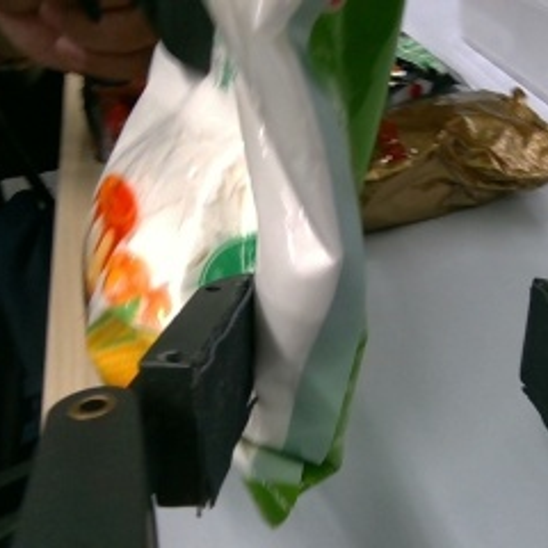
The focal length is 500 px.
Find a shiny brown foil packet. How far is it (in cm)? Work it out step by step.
Position in the image: (469, 147)
Edge pixels: (450, 94), (478, 203)
Size in pixels = √((478 - 450)² + (203 - 94)²) = 113 px
Actual size ≈ 5.2 cm
Depth = focal length · actual size / size in pixels = 500 · 5.2 / 113 = 23.0 cm
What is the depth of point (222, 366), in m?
0.07
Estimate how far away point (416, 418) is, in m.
0.17
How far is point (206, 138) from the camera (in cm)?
13.0
